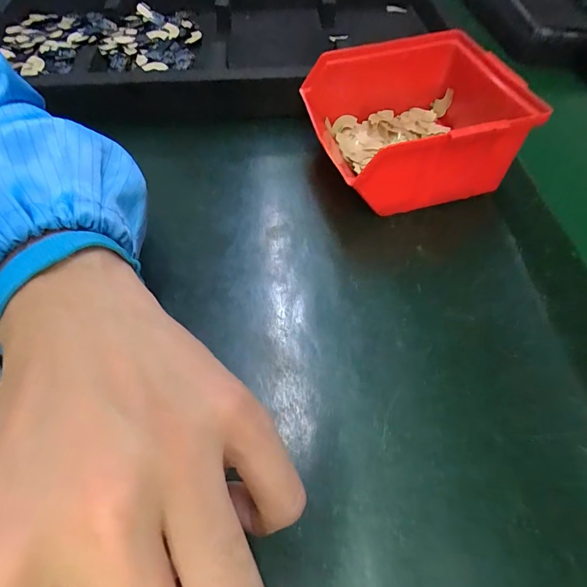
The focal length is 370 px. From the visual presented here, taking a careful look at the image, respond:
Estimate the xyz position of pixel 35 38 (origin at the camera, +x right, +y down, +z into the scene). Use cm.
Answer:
(-26.0, -25.7, 37.4)

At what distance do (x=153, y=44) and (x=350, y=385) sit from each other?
0.393 metres

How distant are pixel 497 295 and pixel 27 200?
0.262 meters

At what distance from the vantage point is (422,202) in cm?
26.7

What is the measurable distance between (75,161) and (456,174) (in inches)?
8.78

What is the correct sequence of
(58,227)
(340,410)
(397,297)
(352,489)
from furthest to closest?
(397,297), (340,410), (352,489), (58,227)

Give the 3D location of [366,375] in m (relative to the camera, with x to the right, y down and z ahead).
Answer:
(0.041, 0.047, 0.211)

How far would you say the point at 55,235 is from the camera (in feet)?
0.504

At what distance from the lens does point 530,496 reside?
182 mm

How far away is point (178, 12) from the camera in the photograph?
413 mm

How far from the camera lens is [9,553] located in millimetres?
80

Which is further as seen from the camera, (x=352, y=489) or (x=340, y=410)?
(x=340, y=410)

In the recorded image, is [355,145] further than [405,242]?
Yes

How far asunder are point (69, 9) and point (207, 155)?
0.296 metres

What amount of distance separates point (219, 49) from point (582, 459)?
1.354 ft

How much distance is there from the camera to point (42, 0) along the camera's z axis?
1.376ft

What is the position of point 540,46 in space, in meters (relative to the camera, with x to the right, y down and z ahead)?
(0.252, -0.252, 0.380)

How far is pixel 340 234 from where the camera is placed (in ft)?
0.887

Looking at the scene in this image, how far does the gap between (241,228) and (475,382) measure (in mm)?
182

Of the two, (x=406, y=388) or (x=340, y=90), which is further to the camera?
(x=340, y=90)

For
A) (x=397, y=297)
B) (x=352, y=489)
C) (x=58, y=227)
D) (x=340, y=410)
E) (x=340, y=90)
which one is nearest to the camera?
(x=58, y=227)

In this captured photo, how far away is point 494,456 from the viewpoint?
0.191 metres

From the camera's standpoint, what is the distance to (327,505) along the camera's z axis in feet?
0.576
